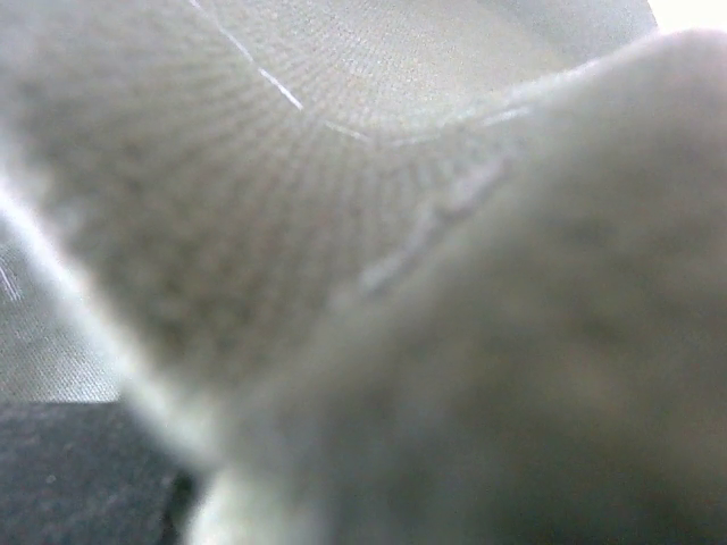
(1) If I'm looking through this camera, how far away is the spot at pixel <157, 518>?
Solution: Roughly 0.029 m
